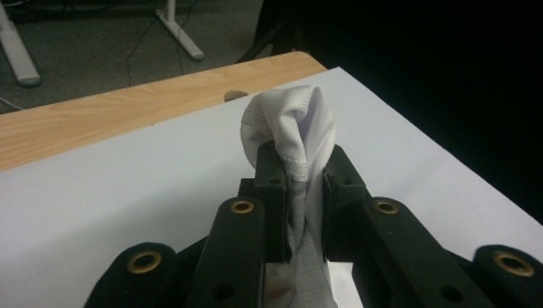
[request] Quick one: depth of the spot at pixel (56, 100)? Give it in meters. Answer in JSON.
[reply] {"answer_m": 1.071}
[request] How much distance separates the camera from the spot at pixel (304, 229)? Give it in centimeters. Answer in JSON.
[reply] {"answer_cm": 8.9}
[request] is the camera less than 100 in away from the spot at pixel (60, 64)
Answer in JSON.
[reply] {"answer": true}
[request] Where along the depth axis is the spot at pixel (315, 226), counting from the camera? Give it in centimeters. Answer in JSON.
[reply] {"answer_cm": 8.8}
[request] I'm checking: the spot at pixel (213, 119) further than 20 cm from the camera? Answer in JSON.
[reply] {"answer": true}
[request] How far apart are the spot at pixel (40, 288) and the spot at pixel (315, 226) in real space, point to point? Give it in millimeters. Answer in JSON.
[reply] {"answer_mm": 233}
